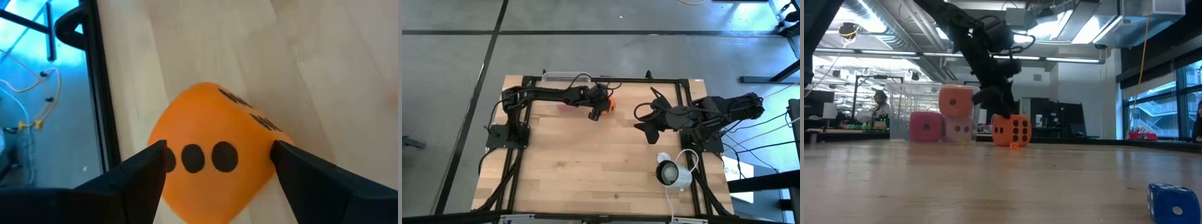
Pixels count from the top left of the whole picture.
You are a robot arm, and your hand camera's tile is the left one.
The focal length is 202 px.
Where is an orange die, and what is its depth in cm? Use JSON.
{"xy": [214, 162], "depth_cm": 11.5}
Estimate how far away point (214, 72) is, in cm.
21.2
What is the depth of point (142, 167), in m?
0.073
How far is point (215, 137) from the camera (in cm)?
11.6
